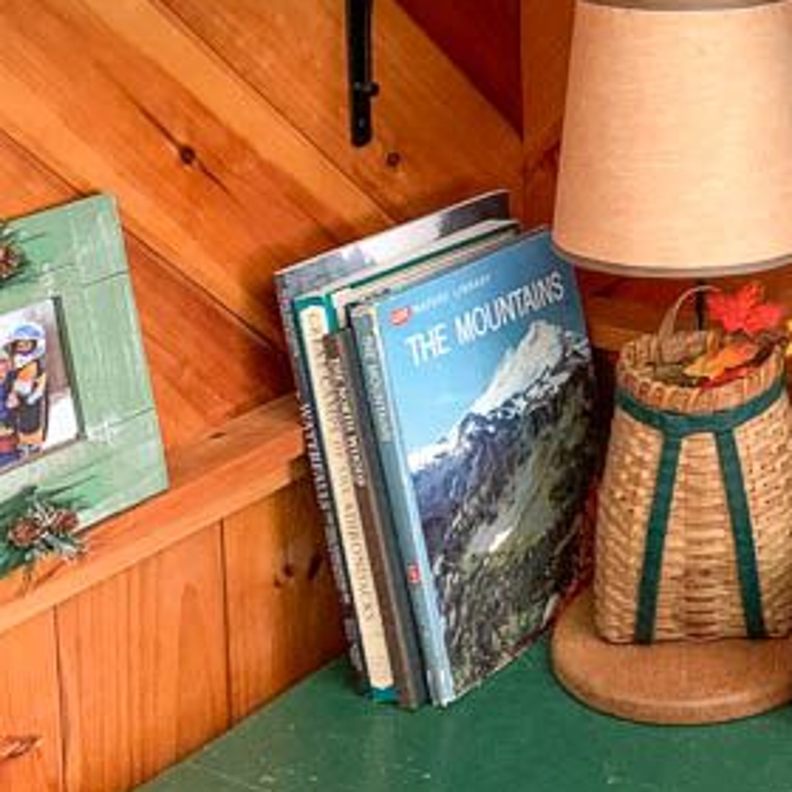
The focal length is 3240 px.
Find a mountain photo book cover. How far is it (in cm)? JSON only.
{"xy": [482, 445], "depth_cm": 206.8}
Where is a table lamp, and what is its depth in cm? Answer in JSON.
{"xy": [694, 224], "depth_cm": 198.9}
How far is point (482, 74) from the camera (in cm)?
224.0
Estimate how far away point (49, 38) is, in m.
1.904
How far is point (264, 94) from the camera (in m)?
2.058
